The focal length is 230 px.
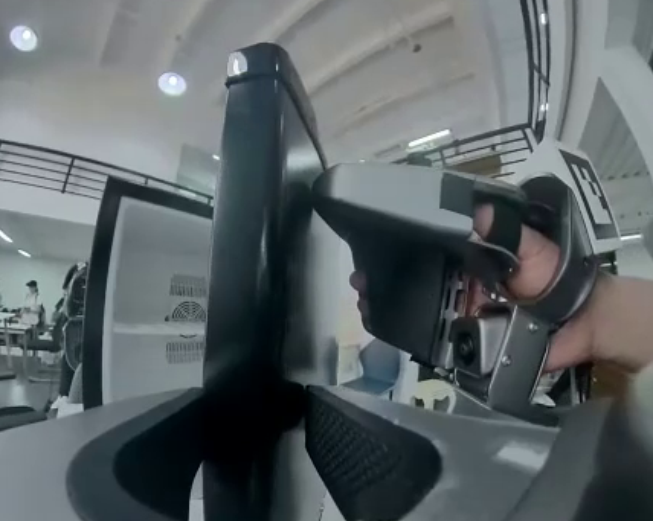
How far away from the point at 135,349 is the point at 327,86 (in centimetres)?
653.7

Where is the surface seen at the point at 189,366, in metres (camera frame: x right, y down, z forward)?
(-0.289, 0.237, 0.415)

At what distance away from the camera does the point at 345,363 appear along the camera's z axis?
2210 millimetres

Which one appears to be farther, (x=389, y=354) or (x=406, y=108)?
(x=406, y=108)

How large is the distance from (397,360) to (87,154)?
19.043 ft

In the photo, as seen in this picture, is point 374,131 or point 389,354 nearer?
point 389,354

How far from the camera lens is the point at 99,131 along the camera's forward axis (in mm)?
2785

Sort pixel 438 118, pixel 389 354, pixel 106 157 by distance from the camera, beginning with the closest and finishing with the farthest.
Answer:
1. pixel 389 354
2. pixel 106 157
3. pixel 438 118

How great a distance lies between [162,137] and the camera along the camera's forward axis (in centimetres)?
394.5

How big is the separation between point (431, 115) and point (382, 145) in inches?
63.37

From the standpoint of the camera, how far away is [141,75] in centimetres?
337.4

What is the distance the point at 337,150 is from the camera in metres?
7.106

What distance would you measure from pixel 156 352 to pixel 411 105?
24.773 feet

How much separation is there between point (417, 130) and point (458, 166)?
3.314 meters

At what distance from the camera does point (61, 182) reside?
2198 mm

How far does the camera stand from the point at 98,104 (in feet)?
8.832

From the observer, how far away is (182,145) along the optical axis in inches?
172.06

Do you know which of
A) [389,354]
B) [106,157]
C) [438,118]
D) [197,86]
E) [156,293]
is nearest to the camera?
[156,293]

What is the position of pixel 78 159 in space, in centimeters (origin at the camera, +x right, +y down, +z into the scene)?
(-425.6, -198.6, 243.6)

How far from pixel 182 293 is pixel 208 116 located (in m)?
6.459

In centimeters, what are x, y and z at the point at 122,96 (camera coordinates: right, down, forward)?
(-404.3, -371.3, 310.5)

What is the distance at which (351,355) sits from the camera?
89.17 inches

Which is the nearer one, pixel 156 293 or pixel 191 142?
pixel 156 293
